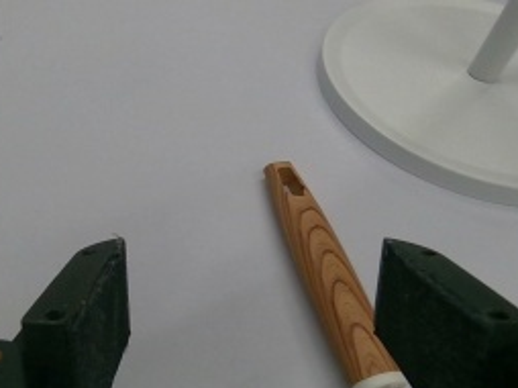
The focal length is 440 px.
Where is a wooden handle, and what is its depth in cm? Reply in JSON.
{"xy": [325, 268], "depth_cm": 17.9}
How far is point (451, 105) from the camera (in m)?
0.273
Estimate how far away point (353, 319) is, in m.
0.165
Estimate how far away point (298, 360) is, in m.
0.175
